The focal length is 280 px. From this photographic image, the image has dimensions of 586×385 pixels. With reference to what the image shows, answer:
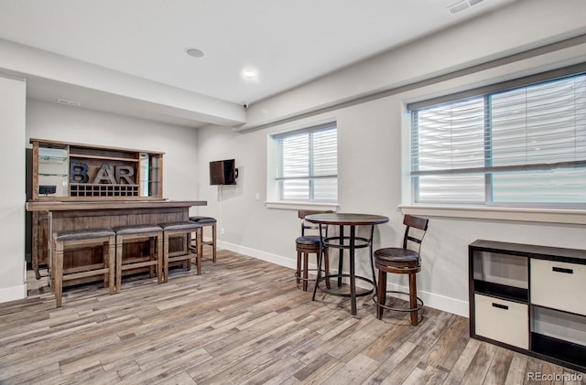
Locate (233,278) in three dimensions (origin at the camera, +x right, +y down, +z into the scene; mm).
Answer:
(-791, 1152, 3797)

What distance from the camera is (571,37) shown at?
214 centimetres

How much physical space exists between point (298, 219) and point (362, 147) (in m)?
1.46

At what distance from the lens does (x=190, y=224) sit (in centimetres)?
387

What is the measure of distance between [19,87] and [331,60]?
3.45 meters

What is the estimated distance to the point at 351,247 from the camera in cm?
274

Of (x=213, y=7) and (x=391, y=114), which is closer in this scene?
(x=213, y=7)

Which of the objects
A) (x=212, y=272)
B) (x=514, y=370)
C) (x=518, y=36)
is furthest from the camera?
(x=212, y=272)

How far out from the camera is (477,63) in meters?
2.55

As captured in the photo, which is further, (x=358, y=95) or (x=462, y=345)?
(x=358, y=95)

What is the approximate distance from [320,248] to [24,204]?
3.28 m

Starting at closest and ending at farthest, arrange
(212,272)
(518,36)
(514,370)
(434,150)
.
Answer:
(514,370), (518,36), (434,150), (212,272)

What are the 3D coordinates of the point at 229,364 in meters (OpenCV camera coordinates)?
(-0.43, 1.18, 1.94)

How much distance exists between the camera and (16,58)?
116 inches

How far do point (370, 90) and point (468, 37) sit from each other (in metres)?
1.00

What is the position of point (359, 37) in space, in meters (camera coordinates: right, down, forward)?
(0.66, -1.54, 2.81)

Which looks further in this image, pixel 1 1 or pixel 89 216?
pixel 89 216

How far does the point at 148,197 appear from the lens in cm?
530

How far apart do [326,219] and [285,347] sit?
1.16m

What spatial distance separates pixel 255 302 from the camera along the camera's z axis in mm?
2996

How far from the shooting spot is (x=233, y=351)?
2.09m

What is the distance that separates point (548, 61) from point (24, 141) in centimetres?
506

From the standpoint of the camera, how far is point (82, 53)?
314cm
